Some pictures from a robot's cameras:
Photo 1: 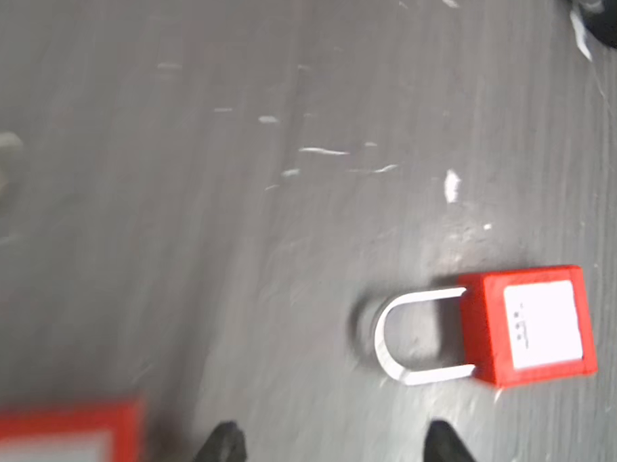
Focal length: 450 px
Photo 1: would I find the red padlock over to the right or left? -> right
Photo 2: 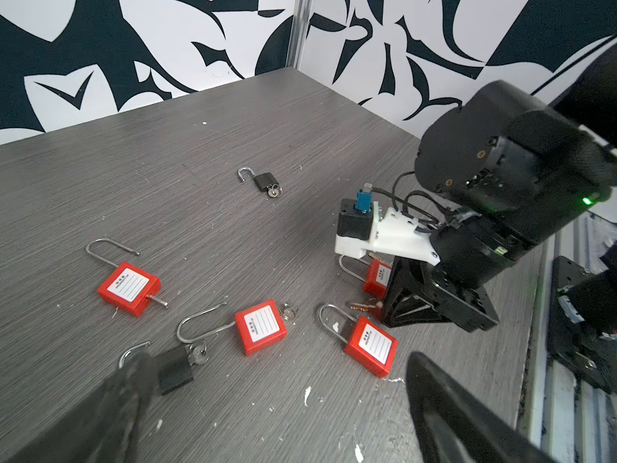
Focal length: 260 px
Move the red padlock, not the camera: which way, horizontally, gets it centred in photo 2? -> right
